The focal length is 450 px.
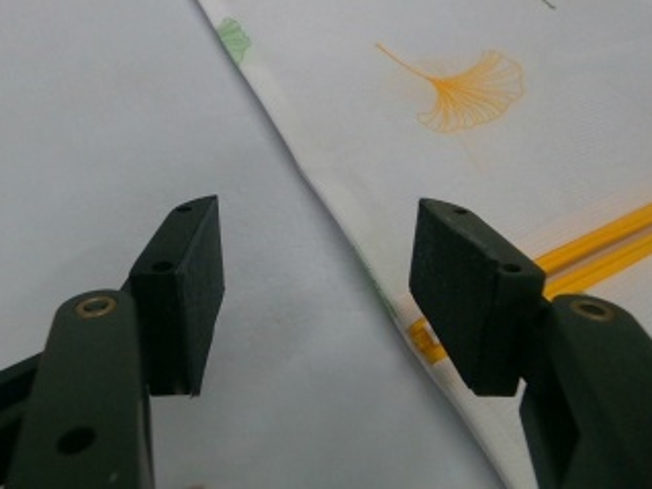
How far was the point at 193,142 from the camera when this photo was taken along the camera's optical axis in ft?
0.515

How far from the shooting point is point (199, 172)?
0.151 m

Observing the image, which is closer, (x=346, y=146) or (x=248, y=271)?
(x=248, y=271)

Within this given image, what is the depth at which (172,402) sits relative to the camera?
0.115 metres

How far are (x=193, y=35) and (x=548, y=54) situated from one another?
0.499 feet

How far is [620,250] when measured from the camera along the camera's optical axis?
15.7 cm

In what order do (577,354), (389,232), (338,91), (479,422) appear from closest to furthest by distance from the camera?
(577,354)
(479,422)
(389,232)
(338,91)

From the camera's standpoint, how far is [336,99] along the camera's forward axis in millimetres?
175

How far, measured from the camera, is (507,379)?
3.35 inches

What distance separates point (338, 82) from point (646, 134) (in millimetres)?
122

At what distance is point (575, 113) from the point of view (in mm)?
183

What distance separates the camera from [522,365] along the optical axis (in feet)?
0.270

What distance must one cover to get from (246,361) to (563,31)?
0.648ft

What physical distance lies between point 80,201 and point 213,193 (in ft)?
0.143

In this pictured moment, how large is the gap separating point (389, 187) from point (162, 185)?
0.078m

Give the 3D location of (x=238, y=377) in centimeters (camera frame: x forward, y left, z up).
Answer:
(11.9, 2.4, -3.6)

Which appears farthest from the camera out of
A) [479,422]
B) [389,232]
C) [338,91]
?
[338,91]

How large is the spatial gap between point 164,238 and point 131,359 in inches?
1.20

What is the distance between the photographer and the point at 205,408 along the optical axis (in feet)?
0.377

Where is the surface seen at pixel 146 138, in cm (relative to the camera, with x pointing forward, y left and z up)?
(15.5, 6.5, 3.8)

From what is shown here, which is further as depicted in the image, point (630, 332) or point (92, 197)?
point (92, 197)

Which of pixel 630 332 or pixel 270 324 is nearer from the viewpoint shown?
pixel 630 332

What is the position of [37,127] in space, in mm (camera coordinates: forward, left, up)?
(151, 104, 42)
